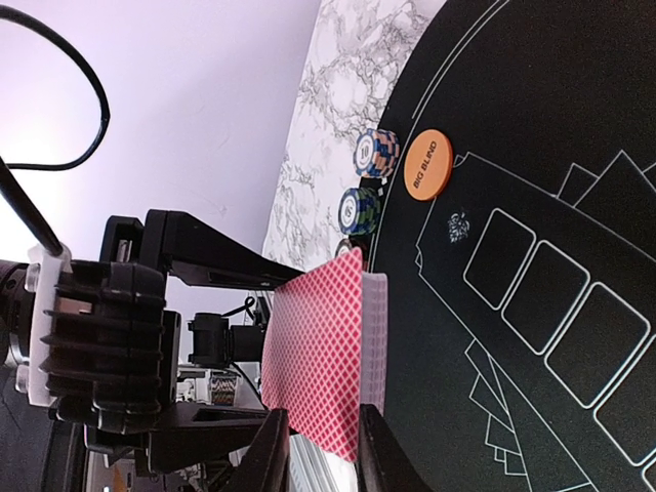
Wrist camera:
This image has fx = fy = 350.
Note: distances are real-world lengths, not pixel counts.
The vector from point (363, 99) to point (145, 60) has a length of 42 centimeters.
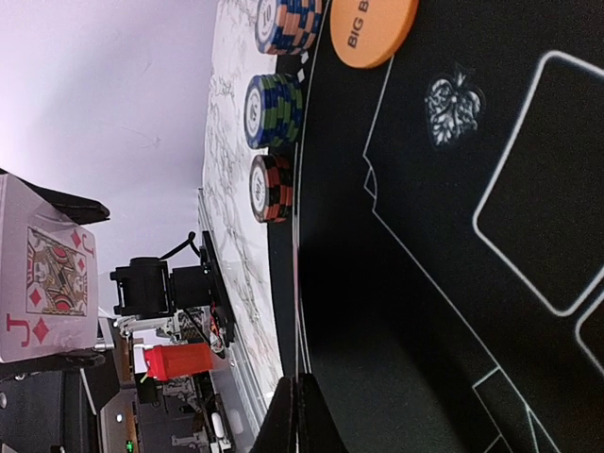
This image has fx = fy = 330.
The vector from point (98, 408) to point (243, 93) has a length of 102 centimeters.
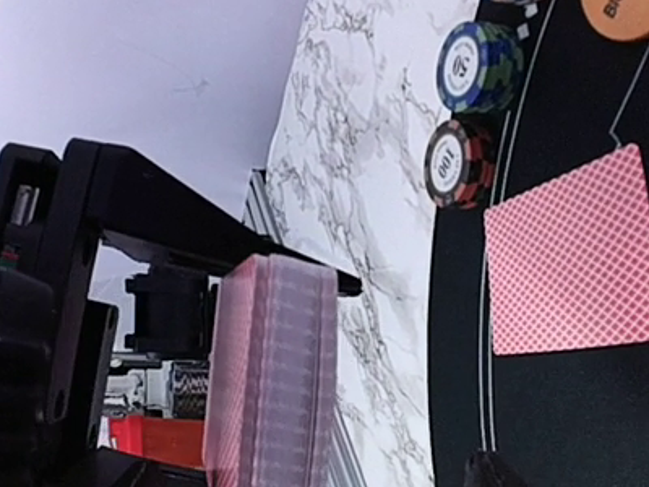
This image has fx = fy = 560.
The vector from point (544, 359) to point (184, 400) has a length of 78 centimeters.
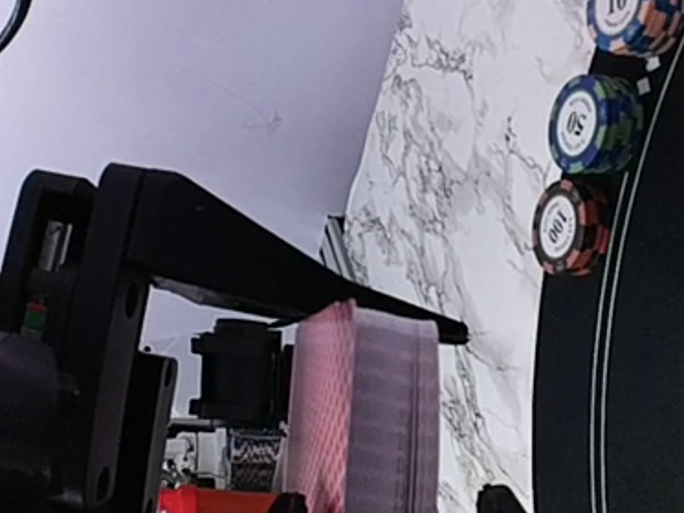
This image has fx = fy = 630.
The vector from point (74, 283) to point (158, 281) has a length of 2 centimeters.
